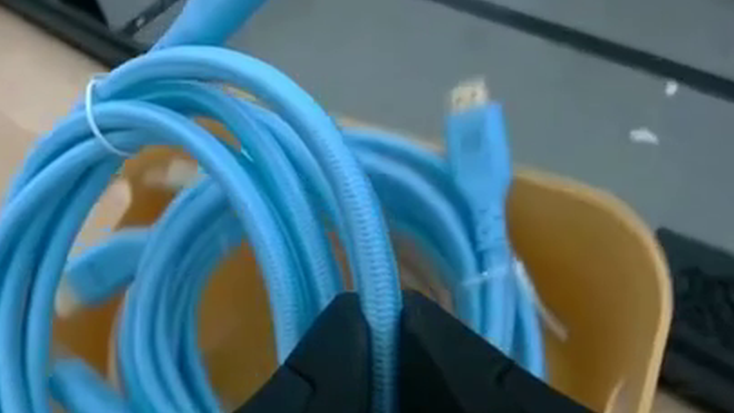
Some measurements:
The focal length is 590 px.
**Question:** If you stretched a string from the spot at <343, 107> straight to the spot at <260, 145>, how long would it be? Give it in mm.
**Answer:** ~1432 millimetres

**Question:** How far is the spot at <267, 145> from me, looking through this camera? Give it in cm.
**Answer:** 11.5 centimetres from the camera.

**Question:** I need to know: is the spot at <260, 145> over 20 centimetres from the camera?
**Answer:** Nope

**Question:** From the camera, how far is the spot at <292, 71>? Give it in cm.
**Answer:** Its depth is about 163.1 centimetres.

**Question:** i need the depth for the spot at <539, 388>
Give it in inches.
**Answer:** Maybe 2.7 inches.

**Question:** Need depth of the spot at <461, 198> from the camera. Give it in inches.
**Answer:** I'd say 7.3 inches.

